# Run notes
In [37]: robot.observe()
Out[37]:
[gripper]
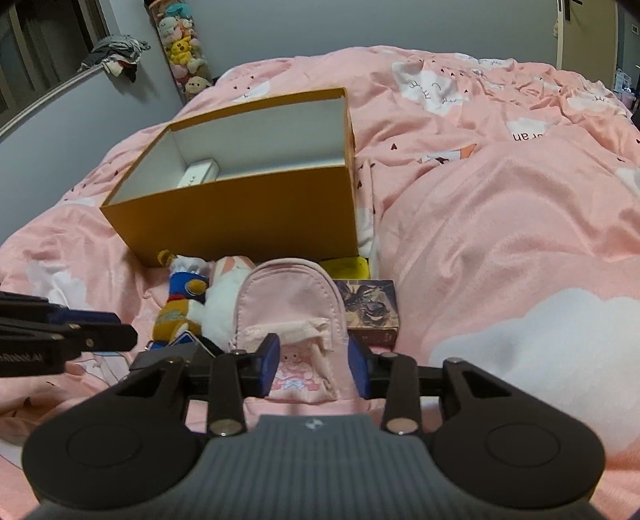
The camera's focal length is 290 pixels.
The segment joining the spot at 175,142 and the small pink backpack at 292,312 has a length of 409 millimeters.
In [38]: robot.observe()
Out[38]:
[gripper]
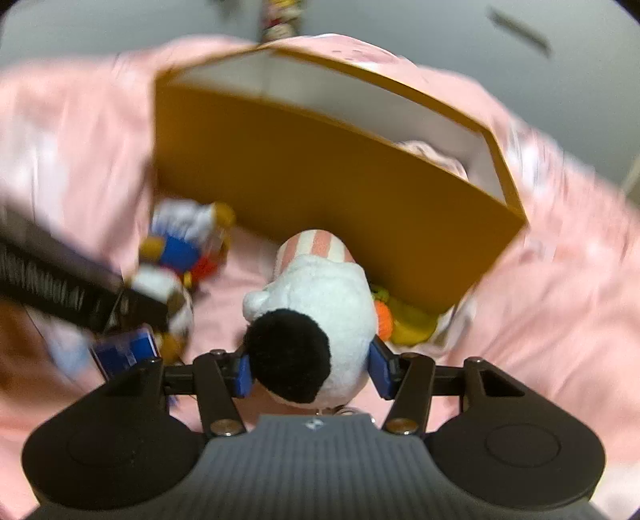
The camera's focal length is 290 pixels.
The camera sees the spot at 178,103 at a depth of 180 millimeters.
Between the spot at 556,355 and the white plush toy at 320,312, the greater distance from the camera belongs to the spot at 556,355.
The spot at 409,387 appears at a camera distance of 75 millimeters.
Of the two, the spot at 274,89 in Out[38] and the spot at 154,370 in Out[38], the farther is the spot at 274,89 in Out[38].
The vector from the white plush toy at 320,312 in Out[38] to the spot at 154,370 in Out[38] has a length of 71 millimeters.
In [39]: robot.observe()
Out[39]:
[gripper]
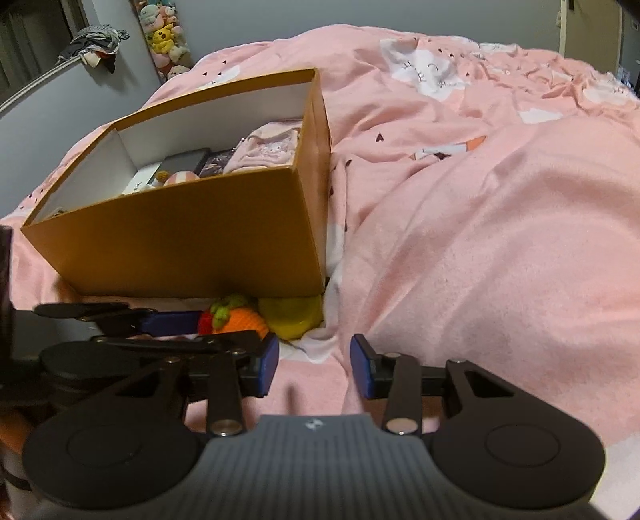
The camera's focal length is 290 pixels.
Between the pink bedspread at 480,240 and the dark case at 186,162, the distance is 346 millimeters.
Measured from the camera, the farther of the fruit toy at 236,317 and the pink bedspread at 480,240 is the fruit toy.
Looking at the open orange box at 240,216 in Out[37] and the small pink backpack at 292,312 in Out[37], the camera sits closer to the small pink backpack.
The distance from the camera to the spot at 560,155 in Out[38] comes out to 713 millimeters.
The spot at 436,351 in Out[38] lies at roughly 229 millimeters from the camera.
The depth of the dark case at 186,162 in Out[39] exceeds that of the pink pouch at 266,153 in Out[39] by 65 millimeters.
